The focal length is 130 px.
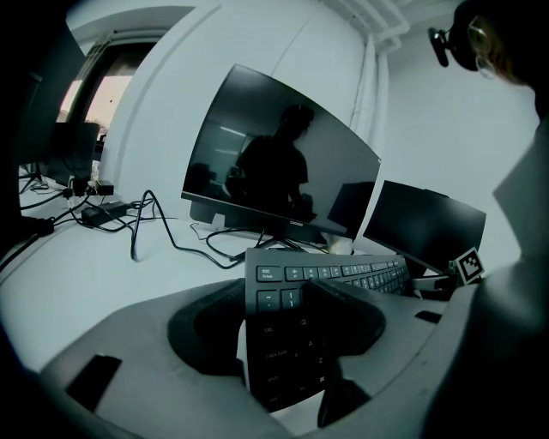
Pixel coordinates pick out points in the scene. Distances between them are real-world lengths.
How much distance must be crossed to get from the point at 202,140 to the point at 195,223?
254 mm

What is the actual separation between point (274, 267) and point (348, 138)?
46.2cm

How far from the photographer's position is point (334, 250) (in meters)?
0.513

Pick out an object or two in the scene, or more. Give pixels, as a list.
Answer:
- keyboard (330,276)

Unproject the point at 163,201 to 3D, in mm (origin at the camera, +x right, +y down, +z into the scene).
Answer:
(-406, -64, 372)

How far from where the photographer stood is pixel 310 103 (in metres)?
0.283

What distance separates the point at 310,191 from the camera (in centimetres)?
36.2

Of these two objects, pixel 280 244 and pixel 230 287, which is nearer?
pixel 230 287

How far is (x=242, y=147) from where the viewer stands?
0.270m

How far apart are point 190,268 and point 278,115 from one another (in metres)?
0.393

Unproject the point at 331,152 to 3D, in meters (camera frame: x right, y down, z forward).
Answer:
(0.163, -0.202, 0.347)

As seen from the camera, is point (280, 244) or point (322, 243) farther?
point (322, 243)

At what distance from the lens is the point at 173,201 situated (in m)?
0.375

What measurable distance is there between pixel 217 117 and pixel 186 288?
0.343 meters

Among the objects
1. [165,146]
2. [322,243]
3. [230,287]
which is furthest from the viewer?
[322,243]

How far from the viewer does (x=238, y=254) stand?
1.031 ft

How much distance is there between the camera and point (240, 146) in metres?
0.267

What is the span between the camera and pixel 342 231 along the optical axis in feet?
1.499
